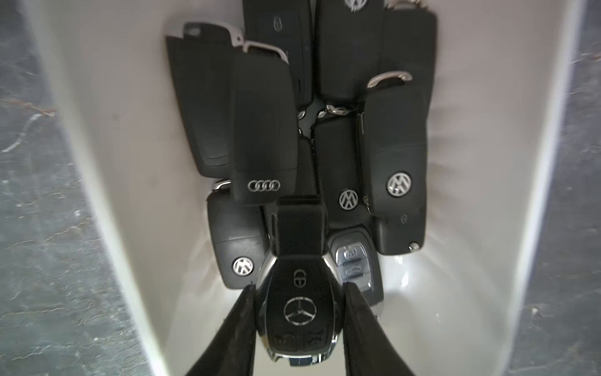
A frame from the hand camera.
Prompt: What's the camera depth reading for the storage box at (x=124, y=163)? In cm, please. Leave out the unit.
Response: 7.8

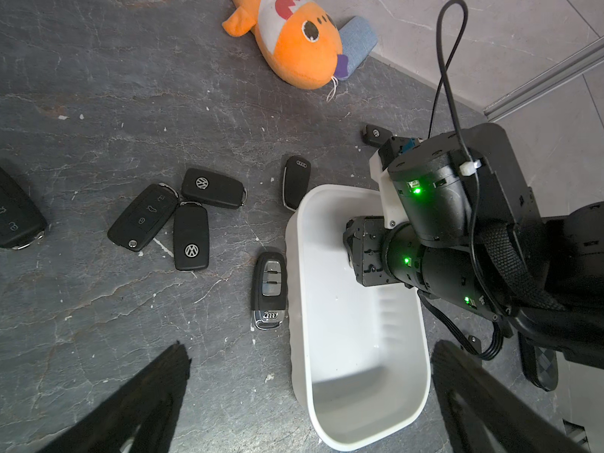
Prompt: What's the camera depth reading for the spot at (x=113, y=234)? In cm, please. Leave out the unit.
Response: 23.8

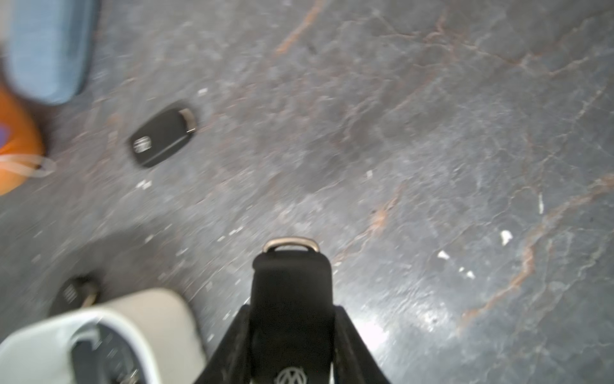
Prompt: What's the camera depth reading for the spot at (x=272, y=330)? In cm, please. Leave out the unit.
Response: 7.7

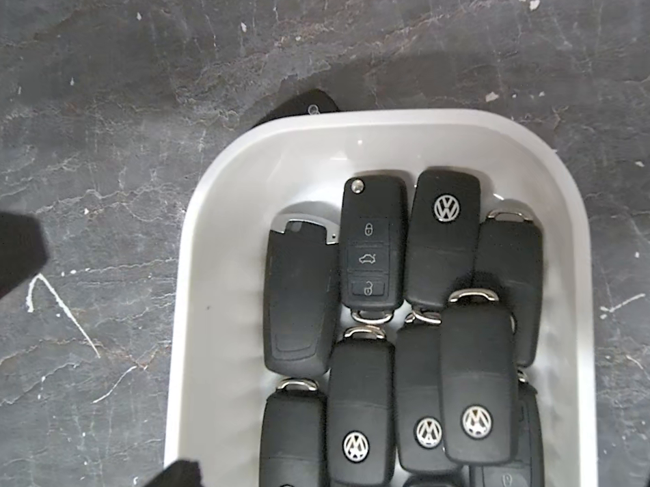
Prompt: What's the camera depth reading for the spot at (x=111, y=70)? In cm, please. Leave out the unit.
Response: 32.0

